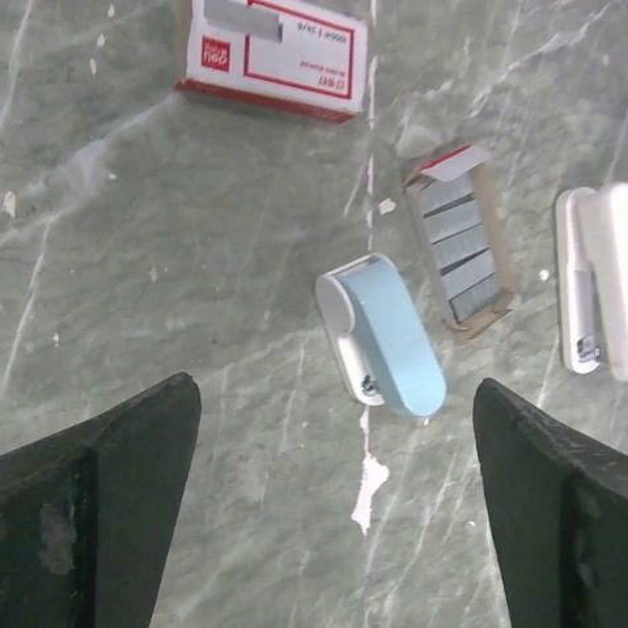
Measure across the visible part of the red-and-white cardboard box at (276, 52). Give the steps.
Real size ≈ 7.0 cm
Edges: (178, 32), (365, 71)
Apparent size = sqrt((365 - 178)^2 + (71 - 32)^2) = 191 px
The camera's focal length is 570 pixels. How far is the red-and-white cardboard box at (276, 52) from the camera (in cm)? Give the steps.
Depth = focal length * real size / apparent size = 570 * 7.0 / 191 = 20.9 cm
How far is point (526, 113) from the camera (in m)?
0.293
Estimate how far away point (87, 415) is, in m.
0.195
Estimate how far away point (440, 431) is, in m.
0.284
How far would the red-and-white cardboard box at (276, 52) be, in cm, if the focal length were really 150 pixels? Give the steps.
Depth = focal length * real size / apparent size = 150 * 7.0 / 191 = 5.5 cm
